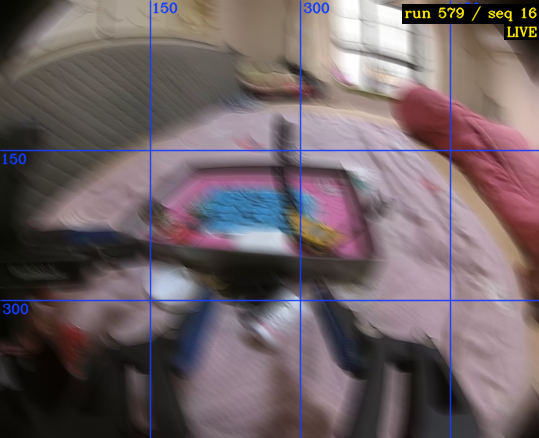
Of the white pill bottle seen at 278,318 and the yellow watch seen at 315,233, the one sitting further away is the yellow watch.
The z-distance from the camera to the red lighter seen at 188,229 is 244 mm.
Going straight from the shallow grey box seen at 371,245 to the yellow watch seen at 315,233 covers 62 mm.
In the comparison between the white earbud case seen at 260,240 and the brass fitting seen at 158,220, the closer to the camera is the white earbud case.
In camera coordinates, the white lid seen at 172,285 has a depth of 194 mm.
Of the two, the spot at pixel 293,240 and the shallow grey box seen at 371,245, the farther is the spot at pixel 293,240.
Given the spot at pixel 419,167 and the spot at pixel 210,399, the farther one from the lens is the spot at pixel 419,167.
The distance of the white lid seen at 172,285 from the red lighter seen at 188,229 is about 78 mm.
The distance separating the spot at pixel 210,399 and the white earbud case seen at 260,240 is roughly 154 mm.
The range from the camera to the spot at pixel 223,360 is 143 mm.
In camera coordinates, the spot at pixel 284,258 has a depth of 180 mm.
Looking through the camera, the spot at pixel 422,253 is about 223 mm away.
